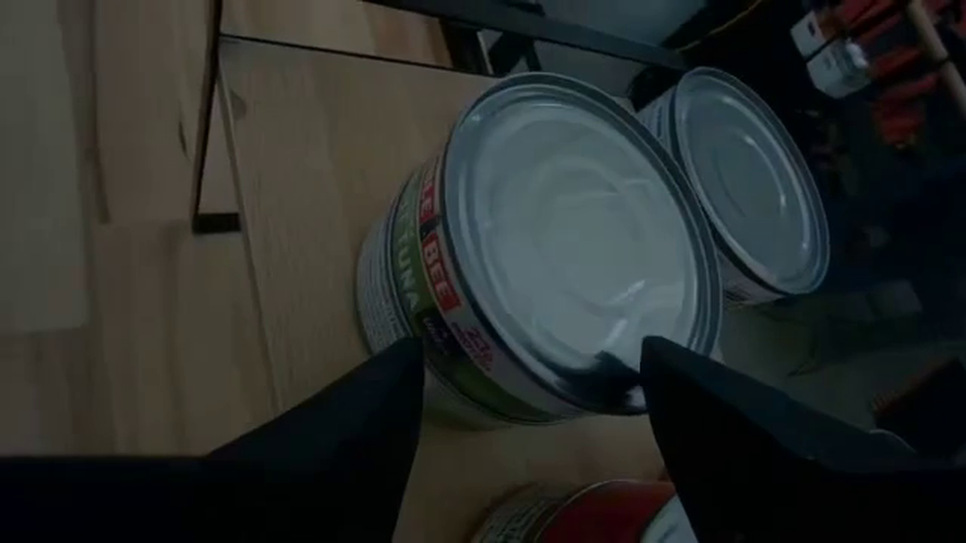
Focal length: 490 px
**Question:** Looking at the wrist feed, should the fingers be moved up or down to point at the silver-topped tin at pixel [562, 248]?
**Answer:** Up

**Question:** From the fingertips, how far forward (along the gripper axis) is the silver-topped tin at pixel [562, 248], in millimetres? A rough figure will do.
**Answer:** About 14 millimetres

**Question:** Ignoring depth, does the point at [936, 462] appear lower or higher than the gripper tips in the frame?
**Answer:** Lower

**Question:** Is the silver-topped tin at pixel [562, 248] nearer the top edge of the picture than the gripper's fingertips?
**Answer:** Yes

